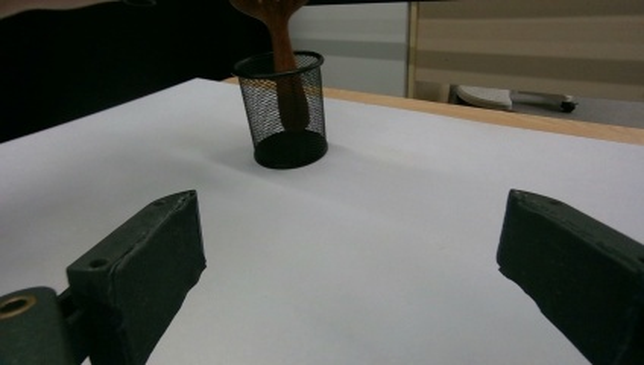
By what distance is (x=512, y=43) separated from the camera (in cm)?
121.2

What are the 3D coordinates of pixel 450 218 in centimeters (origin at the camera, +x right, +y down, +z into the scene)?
(9.9, 2.8, 25.4)

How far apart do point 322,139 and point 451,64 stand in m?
1.25

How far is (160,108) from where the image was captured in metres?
0.55

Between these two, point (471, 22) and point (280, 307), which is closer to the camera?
point (280, 307)

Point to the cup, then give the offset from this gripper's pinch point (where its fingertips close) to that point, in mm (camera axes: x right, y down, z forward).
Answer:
(281, 110), offset (-46, -73, 195)

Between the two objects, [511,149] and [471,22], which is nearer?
[511,149]

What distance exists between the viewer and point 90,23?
923 millimetres

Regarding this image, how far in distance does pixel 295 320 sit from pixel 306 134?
7.33 inches

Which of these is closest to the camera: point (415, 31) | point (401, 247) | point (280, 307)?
point (280, 307)

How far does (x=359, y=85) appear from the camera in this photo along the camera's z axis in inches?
65.27

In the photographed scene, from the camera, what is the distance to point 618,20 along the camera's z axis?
39.89 inches

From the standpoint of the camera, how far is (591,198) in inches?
10.10

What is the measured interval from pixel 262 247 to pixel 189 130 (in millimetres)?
281

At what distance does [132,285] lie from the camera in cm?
6.3

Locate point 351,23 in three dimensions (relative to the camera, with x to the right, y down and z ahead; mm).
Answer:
(140, -730, 1518)

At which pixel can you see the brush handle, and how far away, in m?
(286,69), 0.317 m

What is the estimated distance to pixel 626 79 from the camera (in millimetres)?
1078

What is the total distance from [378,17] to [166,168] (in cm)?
134.1
